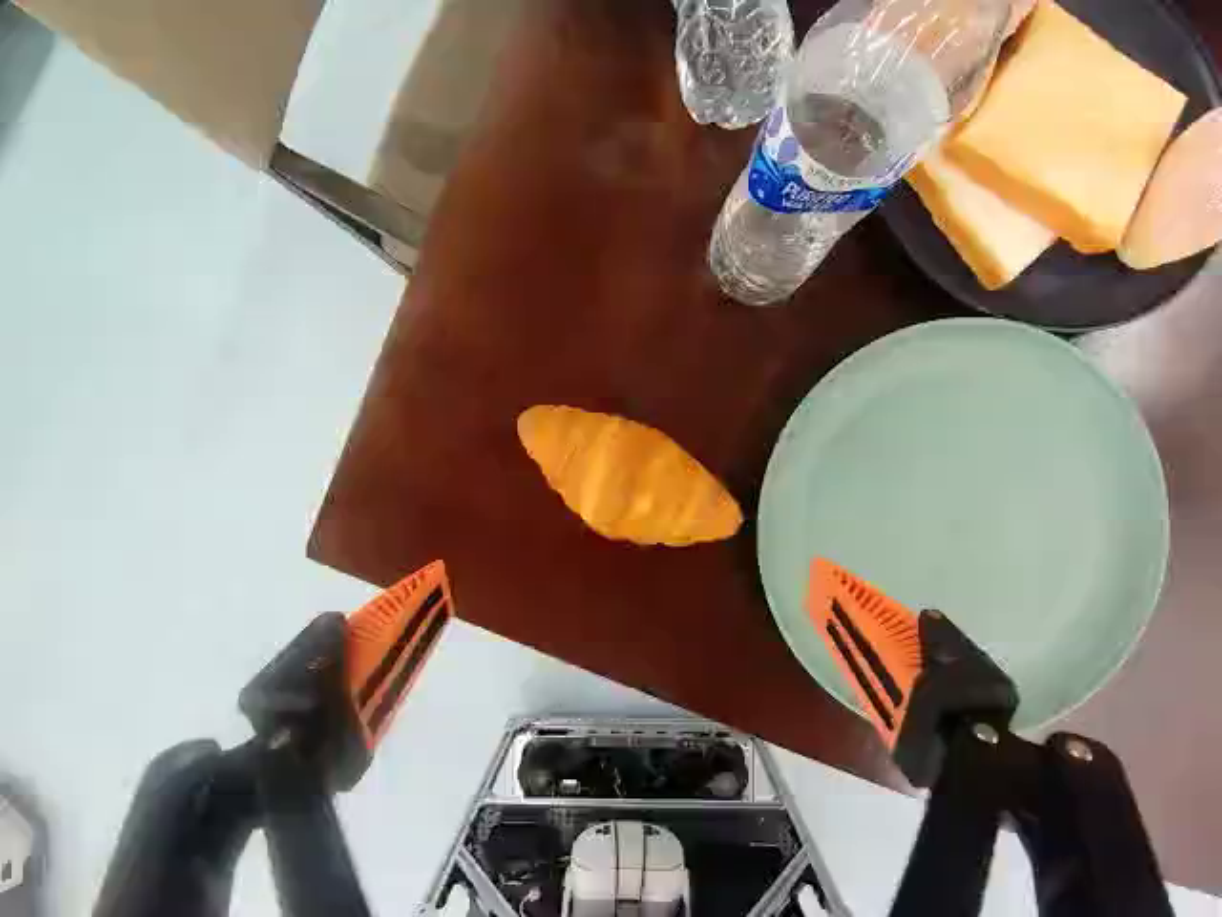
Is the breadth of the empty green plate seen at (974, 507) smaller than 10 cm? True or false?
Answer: False.
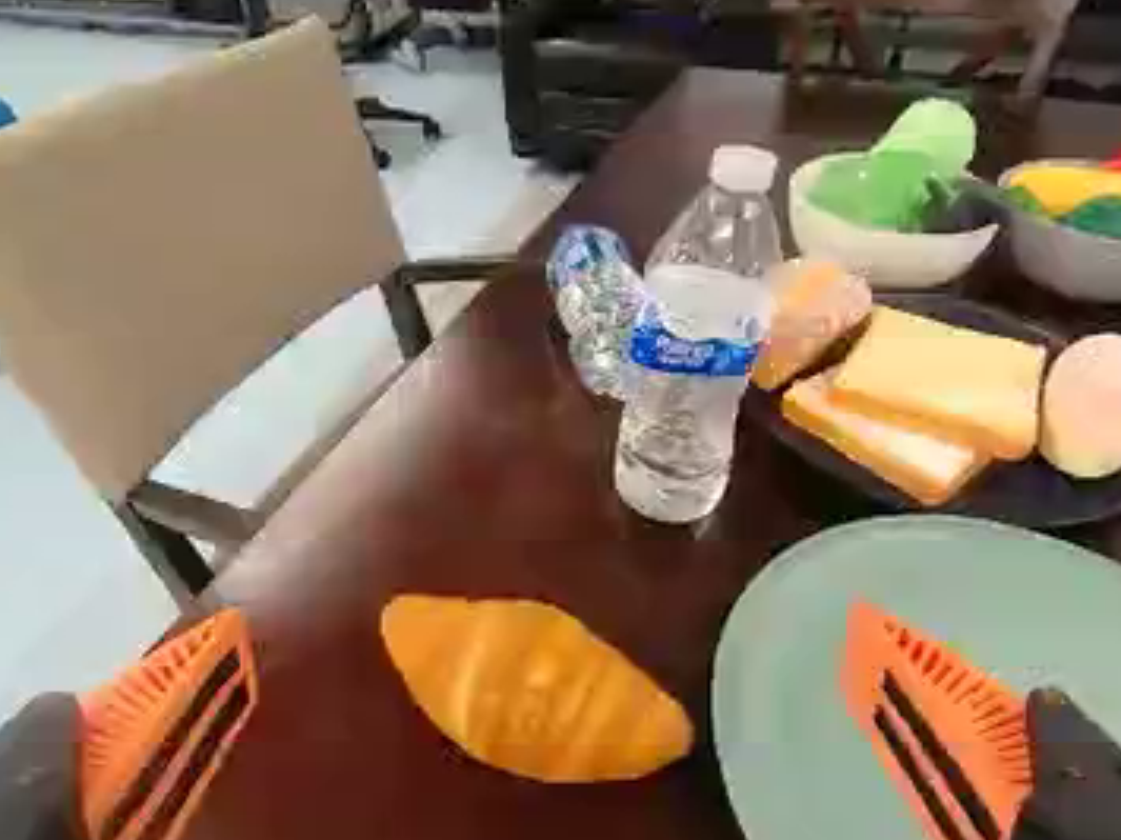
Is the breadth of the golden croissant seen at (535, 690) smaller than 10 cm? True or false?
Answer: True.
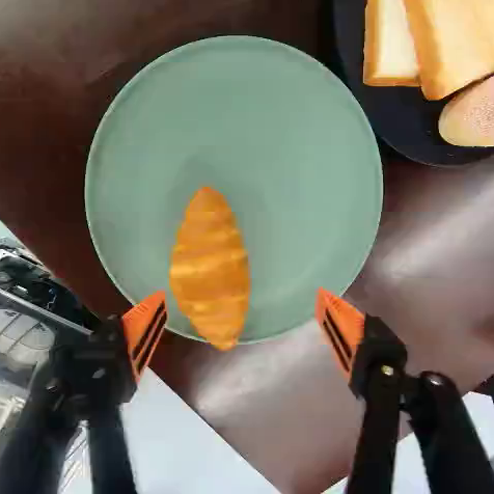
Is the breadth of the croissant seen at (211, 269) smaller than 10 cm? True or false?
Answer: True.
